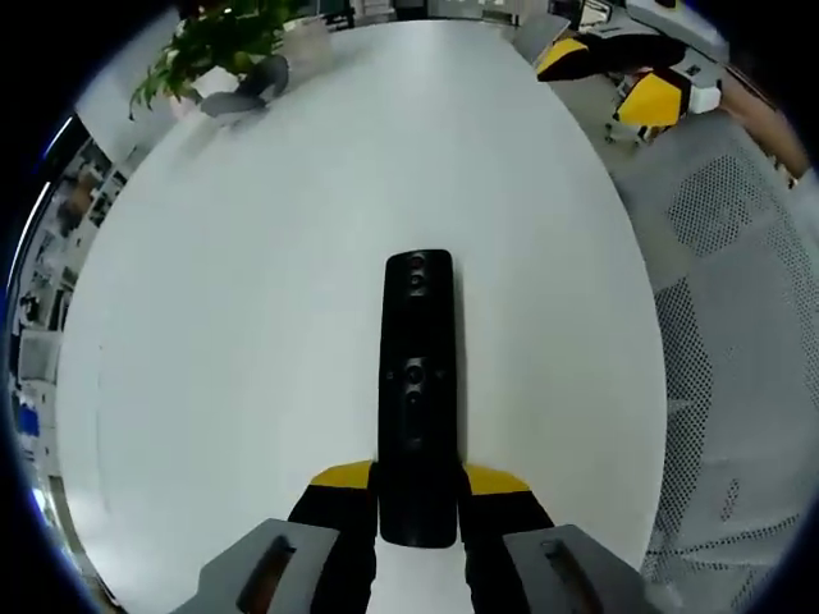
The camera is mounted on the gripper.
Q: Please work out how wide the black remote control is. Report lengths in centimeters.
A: Around 3.4 centimeters
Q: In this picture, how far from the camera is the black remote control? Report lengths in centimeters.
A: Around 10.4 centimeters
